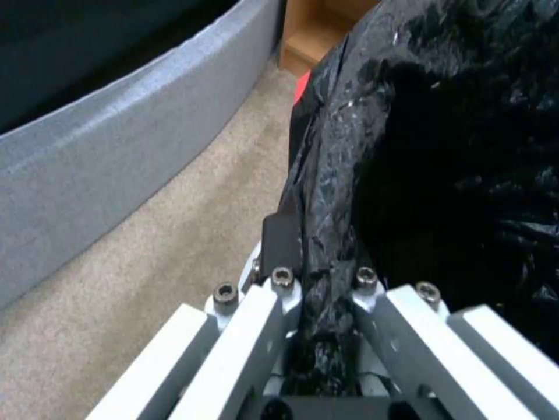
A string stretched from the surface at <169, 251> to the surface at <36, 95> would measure 25.7 centimeters.
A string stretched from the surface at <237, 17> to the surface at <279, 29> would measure 26.8 centimeters.
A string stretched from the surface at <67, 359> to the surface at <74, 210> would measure 16.6 centimeters.
